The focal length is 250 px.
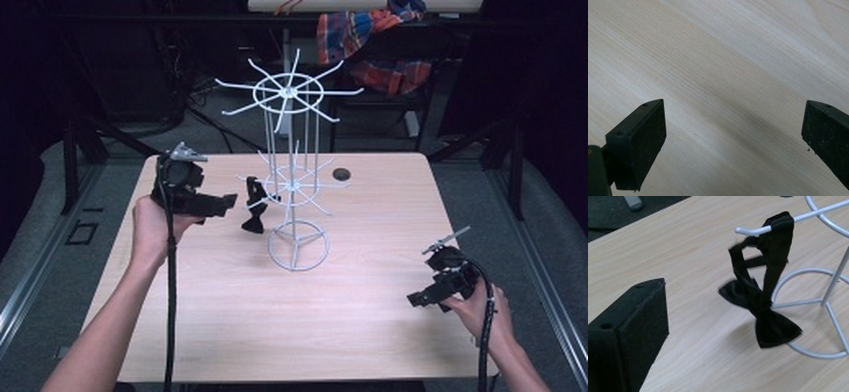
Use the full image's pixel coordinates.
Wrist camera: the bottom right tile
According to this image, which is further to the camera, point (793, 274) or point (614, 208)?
point (614, 208)

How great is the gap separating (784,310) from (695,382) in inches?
5.93

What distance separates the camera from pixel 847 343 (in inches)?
12.28

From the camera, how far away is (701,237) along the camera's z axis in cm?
43.4

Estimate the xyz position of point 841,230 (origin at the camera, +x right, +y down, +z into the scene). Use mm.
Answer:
(76, -39, 149)

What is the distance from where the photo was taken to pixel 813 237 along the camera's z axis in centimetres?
40.9

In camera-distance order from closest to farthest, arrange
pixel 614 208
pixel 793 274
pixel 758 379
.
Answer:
pixel 758 379
pixel 793 274
pixel 614 208

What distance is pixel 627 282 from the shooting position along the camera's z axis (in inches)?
15.84

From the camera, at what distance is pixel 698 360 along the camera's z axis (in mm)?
329

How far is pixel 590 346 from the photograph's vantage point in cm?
7.1

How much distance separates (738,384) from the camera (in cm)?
30.8

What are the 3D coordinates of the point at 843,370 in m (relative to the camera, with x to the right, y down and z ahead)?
(0.156, 0.095, 0.299)

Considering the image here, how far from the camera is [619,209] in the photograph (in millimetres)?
1462

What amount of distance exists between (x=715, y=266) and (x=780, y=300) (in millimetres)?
115

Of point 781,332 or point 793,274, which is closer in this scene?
point 781,332

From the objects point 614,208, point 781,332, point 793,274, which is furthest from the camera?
point 614,208

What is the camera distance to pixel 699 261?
1.339 feet

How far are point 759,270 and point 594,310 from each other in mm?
250

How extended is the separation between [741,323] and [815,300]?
105 mm

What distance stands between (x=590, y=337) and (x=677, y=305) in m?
0.304

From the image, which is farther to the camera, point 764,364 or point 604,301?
point 604,301

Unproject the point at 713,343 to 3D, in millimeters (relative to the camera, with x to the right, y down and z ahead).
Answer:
(-6, 66, 338)
